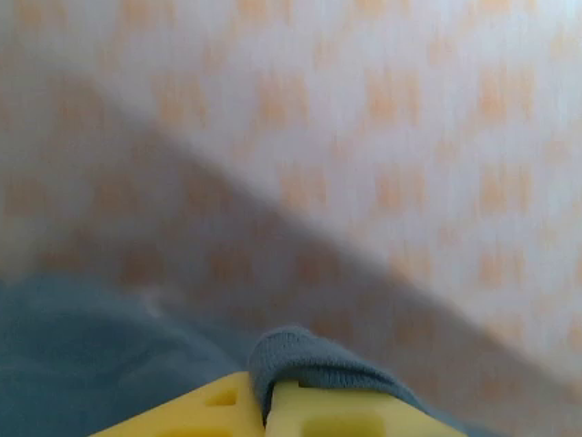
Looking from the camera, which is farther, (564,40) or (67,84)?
(67,84)

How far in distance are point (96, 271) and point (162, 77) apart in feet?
0.811

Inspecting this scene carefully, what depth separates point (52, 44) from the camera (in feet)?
1.447

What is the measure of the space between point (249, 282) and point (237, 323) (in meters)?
0.065

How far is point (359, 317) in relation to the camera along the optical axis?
0.611 m

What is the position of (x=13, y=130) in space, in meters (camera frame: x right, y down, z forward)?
(-0.264, -0.083, 0.490)

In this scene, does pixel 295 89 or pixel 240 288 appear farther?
pixel 240 288

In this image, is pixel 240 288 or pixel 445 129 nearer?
pixel 445 129

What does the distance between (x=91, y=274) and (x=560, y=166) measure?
487mm

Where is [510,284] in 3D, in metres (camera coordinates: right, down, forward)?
(0.227, 0.068, 0.577)

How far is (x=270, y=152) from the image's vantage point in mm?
496

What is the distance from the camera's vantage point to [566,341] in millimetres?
621

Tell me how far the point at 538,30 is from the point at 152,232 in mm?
397

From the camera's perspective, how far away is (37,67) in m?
0.453

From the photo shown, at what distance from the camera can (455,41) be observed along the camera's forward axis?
432mm

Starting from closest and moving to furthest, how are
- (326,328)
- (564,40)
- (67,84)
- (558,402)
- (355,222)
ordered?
1. (564,40)
2. (67,84)
3. (355,222)
4. (326,328)
5. (558,402)

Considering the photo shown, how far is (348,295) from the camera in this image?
593 mm

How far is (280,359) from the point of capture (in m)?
0.084

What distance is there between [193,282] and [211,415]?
1.723 feet

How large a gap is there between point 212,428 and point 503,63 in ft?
1.441

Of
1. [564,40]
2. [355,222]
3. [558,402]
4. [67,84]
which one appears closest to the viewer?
[564,40]

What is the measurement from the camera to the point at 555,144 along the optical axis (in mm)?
483

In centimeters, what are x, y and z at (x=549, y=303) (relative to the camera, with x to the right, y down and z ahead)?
(27.3, 8.9, 59.0)
